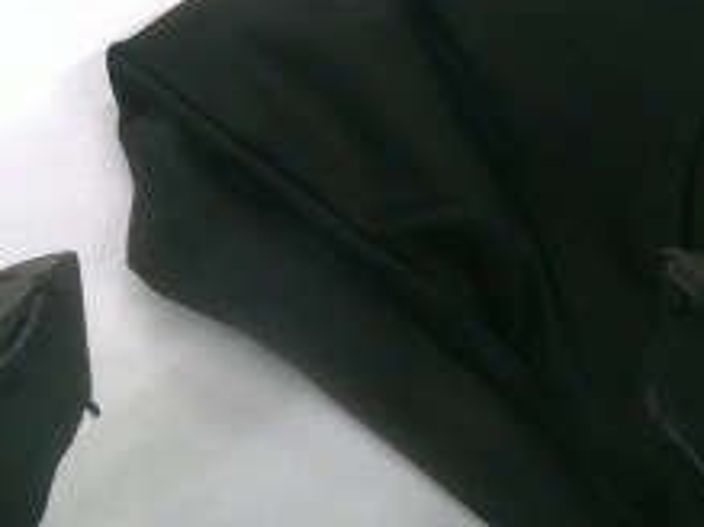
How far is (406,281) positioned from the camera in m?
0.153

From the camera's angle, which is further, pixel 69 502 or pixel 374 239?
pixel 374 239

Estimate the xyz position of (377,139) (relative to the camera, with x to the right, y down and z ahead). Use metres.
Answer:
(0.006, -0.029, 0.165)

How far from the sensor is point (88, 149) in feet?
0.511

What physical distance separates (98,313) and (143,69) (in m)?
0.058

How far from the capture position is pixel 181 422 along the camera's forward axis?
0.141 m

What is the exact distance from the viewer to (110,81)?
15.9cm

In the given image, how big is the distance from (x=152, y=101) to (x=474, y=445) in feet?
0.342

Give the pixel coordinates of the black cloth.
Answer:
[583,149]

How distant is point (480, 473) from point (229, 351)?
0.058 meters

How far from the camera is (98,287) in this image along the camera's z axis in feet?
0.480

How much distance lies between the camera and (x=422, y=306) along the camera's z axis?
15.4 centimetres

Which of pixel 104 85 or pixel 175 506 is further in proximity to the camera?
pixel 104 85

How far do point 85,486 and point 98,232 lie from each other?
0.053 meters

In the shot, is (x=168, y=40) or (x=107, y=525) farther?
(x=168, y=40)

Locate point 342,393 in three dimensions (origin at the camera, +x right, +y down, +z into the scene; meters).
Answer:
(-0.002, 0.027, 0.148)

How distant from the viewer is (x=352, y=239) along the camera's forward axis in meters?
0.152

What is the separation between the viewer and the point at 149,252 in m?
0.145
